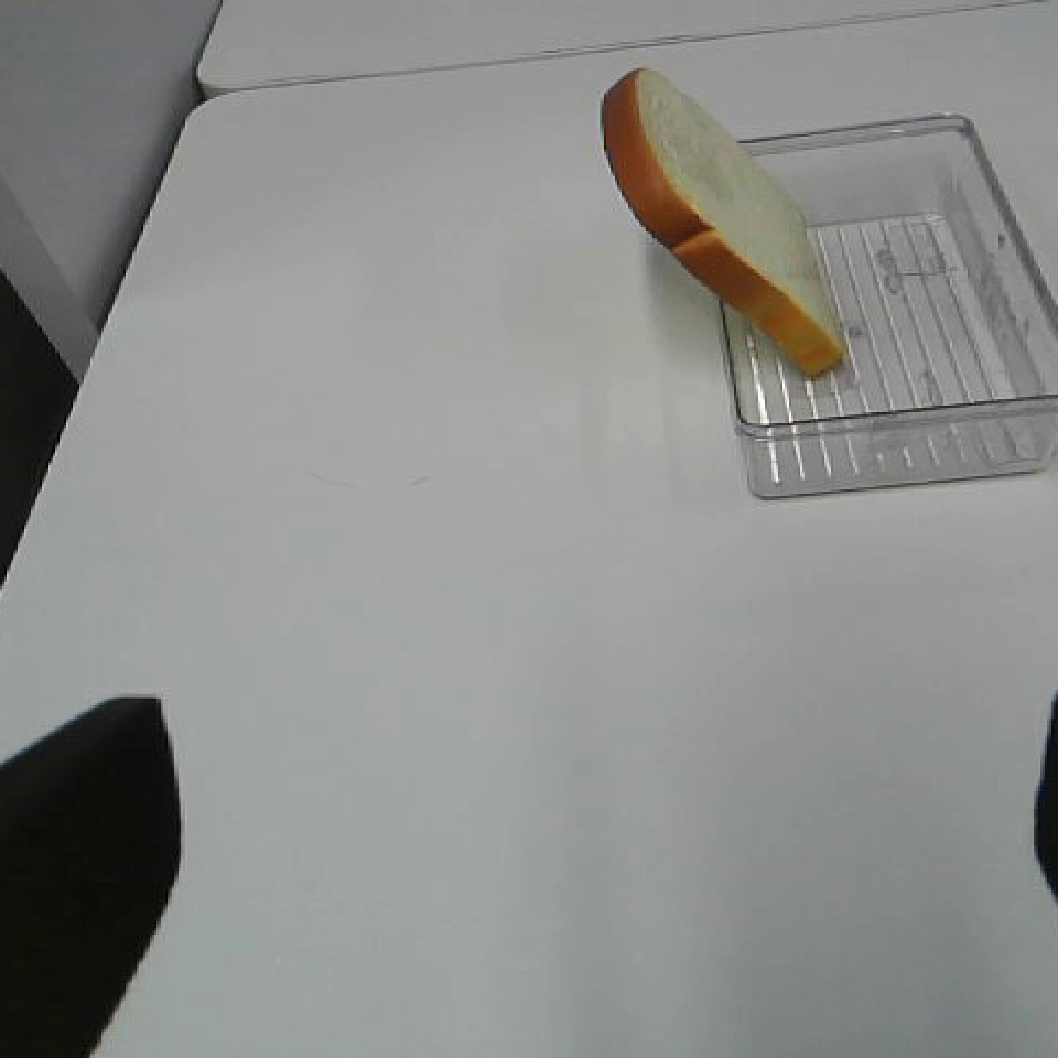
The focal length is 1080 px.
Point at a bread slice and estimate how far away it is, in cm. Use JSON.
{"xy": [695, 188], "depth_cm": 43.3}
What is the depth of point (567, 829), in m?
0.365
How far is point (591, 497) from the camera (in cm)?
45.8
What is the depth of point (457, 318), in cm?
53.8
